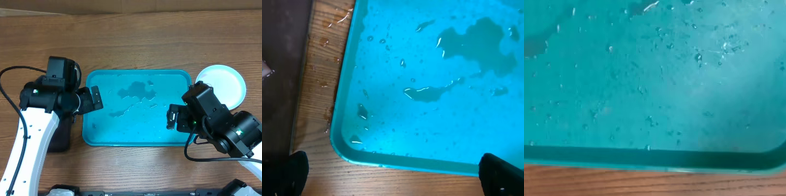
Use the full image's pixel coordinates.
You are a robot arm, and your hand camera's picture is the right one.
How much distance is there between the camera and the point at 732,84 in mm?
281

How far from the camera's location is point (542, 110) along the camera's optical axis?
0.342m

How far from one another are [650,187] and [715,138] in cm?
8.4

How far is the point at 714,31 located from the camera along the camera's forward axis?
0.281m

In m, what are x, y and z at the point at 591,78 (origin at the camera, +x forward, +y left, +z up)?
(0.322, 0.065, 0.020)

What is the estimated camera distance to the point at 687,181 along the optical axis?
1.002 ft

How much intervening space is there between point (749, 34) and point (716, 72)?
44 millimetres

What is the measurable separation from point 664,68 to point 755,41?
8.6 centimetres

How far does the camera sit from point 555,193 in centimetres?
35.3

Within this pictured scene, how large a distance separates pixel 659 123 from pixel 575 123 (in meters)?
0.091

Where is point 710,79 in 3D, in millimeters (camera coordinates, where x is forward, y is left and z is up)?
(286, -51, 17)

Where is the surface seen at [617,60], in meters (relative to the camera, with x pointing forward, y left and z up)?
(0.311, 0.037, 0.038)

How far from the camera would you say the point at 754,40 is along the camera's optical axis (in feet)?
0.892

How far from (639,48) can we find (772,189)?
17.8cm

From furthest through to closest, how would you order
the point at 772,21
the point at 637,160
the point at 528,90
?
1. the point at 528,90
2. the point at 637,160
3. the point at 772,21

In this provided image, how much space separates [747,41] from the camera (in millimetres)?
274

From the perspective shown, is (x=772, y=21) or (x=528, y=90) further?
(x=528, y=90)

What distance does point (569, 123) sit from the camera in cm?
33.4

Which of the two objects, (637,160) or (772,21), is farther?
(637,160)

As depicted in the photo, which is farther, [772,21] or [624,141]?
[624,141]

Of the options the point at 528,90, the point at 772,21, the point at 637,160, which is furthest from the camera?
the point at 528,90

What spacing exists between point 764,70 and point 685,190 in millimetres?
136

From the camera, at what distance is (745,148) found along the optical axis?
0.284 m
